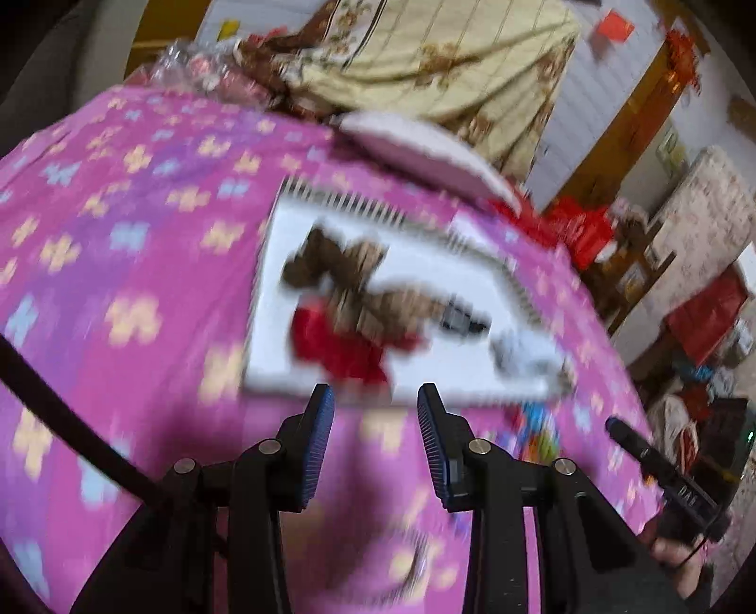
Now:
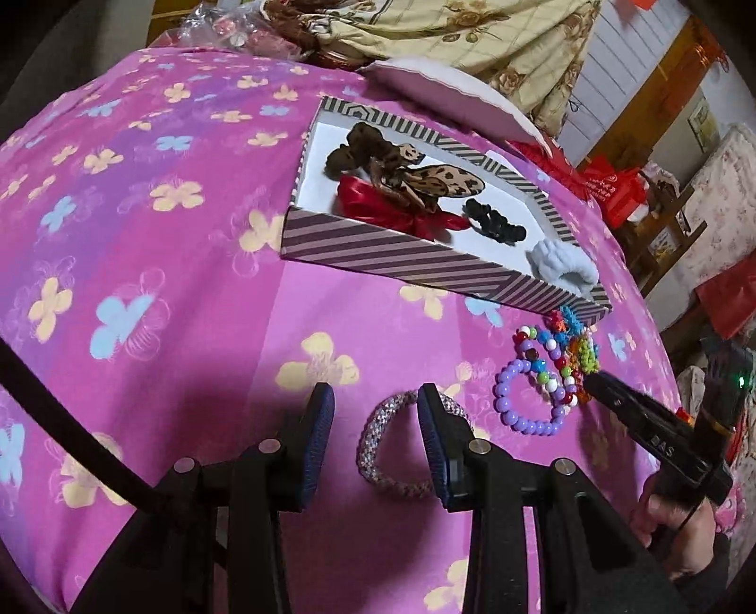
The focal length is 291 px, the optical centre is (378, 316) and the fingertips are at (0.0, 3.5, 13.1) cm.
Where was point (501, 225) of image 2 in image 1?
[465, 325]
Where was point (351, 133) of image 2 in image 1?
[308, 245]
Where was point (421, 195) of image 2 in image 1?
[381, 318]
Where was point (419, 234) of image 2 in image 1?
[377, 364]
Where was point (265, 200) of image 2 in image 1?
[219, 330]
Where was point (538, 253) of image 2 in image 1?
[502, 346]
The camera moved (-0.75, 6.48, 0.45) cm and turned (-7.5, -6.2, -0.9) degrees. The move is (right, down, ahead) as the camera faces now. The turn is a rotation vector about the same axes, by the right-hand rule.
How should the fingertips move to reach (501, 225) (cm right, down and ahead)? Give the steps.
In image 1: (465, 325)
Lens distortion: too large to triangulate
Estimated depth ≈ 27.2 cm
Right of the camera ≈ 12.8 cm
Down from the camera ≈ -9.5 cm
Offset = (right, down, depth) − fingertips = (12.8, -9.5, 27.2) − (0.0, 3.5, 13.1) = (12.8, -13.0, 14.1) cm
Between the fingers? no
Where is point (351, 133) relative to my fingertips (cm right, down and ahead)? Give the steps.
In image 1: (308, 245)
Lens distortion: too large to triangulate
Estimated depth ≈ 20.0 cm
Right of the camera ≈ -2.1 cm
Down from the camera ≈ -14.7 cm
Offset = (right, down, depth) − fingertips = (-2.1, -14.7, 20.0) − (0.0, 3.5, 13.1) = (-2.1, -18.2, 6.9) cm
Between the fingers? no
